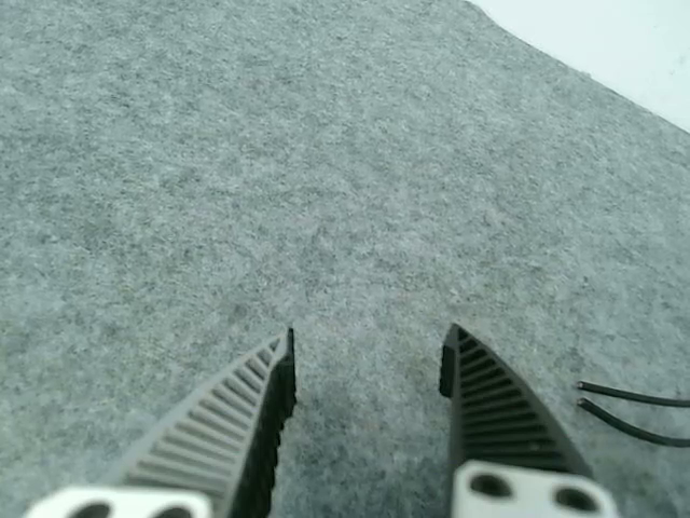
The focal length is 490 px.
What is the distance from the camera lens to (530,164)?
308 mm

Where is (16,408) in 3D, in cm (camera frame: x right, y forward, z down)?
(-10.7, 16.0, 4.9)

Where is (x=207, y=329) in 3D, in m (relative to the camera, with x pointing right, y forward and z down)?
(-0.053, 0.192, 0.027)

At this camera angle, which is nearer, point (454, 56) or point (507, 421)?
point (507, 421)

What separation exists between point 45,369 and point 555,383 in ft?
0.684

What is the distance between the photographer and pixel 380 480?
0.179m

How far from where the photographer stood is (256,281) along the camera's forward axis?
0.685ft

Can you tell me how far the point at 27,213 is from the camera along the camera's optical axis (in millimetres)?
198

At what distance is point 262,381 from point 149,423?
84mm

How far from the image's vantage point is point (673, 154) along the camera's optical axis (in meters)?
0.365

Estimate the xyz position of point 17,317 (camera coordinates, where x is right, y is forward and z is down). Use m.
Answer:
(-0.117, 0.175, 0.021)

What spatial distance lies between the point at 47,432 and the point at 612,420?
225mm

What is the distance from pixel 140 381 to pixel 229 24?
0.744ft

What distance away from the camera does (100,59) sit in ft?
0.833

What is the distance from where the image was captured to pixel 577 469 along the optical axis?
78 millimetres

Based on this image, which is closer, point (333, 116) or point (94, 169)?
point (94, 169)

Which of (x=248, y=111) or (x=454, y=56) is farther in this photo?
(x=454, y=56)

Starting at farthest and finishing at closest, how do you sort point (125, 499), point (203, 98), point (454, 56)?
point (454, 56) → point (203, 98) → point (125, 499)

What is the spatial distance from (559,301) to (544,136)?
0.437ft

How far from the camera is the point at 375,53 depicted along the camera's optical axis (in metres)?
0.325

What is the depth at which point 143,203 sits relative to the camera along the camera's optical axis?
21.5cm

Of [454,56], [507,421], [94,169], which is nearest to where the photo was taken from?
[507,421]

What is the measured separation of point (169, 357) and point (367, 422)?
0.260 ft
